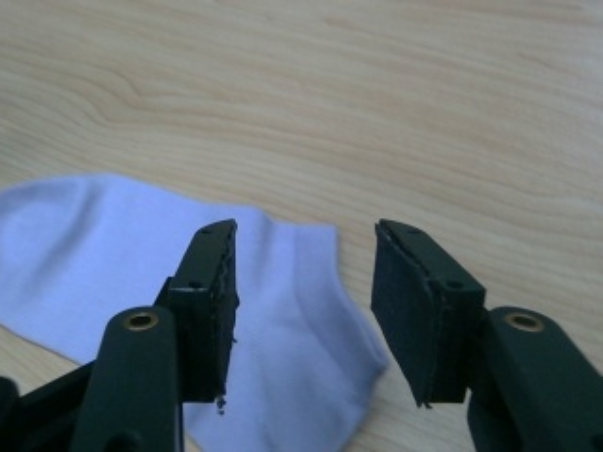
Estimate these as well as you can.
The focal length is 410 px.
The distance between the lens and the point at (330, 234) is 16.9 cm.
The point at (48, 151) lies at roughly 20.8 cm from the camera.
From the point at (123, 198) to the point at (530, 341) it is 17.0 cm.
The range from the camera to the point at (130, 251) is 16.9 cm.
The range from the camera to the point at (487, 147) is 19.5 cm.
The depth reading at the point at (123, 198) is 18.4 cm.
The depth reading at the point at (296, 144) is 20.2 cm.
